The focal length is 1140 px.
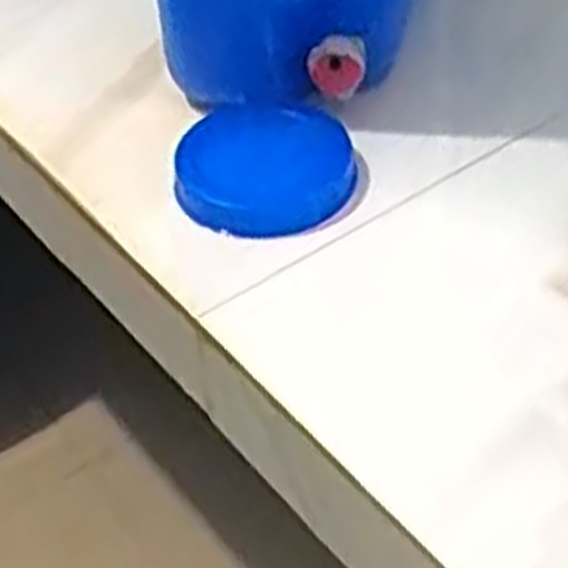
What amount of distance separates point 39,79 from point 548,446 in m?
0.531

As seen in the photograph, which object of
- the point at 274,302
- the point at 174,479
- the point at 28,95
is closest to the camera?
the point at 274,302

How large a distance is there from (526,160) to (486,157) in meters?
0.027

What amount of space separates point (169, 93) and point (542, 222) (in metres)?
0.293

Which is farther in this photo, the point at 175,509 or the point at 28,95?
the point at 175,509

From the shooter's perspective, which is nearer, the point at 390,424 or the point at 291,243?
the point at 390,424

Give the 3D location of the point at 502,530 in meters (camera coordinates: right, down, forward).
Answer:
(0.110, 0.124, 0.575)

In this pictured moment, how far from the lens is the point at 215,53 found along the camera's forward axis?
32.07 inches

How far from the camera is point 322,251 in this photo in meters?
0.725

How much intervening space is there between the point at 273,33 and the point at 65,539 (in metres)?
1.109

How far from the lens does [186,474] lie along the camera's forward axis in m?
1.698

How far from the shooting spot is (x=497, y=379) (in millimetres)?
632

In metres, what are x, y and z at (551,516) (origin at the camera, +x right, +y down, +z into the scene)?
(0.135, 0.117, 0.576)

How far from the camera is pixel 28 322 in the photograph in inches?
61.71

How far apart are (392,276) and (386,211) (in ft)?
0.209

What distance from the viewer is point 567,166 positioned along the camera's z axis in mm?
778

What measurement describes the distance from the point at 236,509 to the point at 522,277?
1.086 metres

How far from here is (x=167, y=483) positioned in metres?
1.709

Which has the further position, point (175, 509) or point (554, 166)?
point (175, 509)

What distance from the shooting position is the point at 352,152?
0.768 m

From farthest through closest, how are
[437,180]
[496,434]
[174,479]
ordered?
[174,479] → [437,180] → [496,434]

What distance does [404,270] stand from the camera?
69.9cm

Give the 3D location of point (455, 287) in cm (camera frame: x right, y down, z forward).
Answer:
(10.3, 0.2, 68.3)
